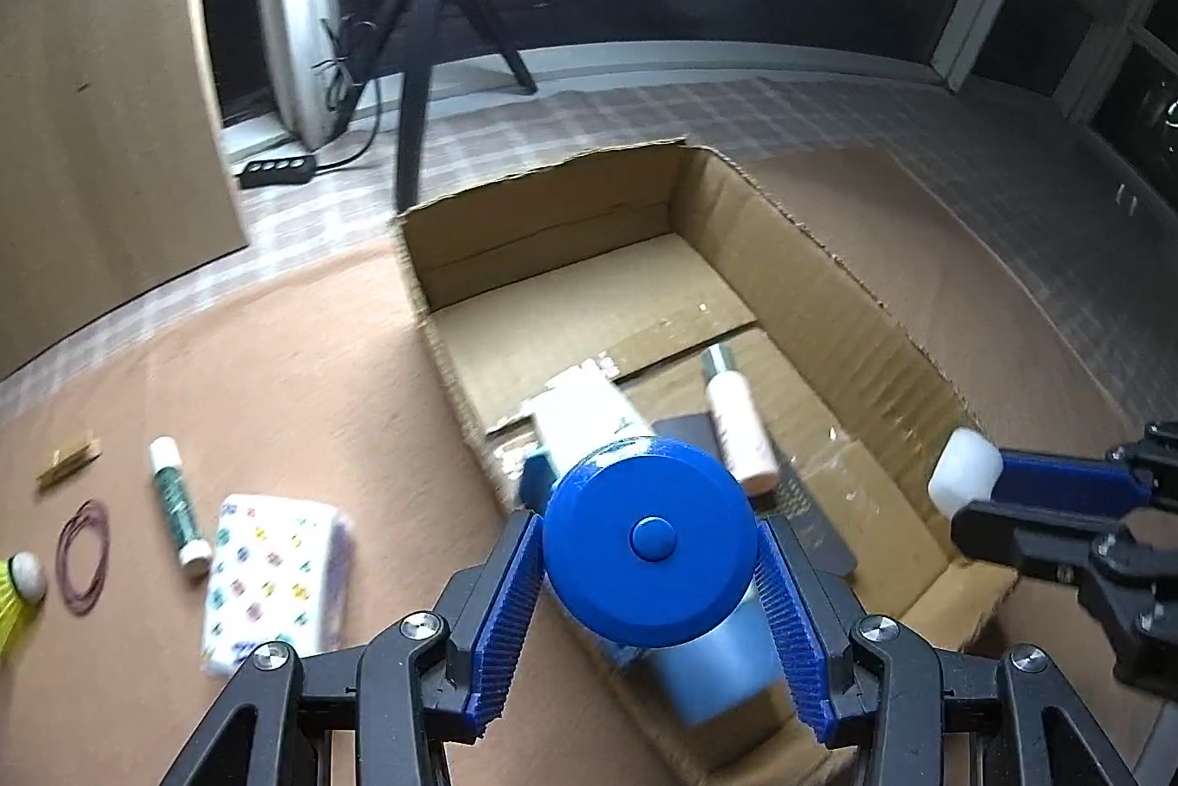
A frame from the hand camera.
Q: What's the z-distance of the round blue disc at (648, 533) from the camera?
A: 11.1 cm
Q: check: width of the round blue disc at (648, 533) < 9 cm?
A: yes
